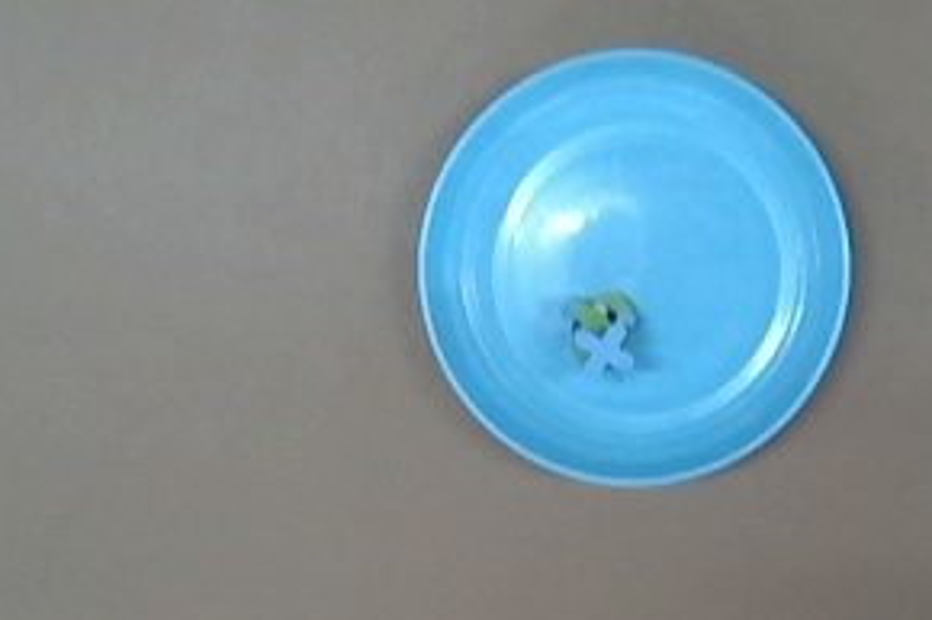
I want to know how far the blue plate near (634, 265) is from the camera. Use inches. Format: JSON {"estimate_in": 23.6}
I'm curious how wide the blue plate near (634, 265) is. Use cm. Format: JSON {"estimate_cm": 20.0}
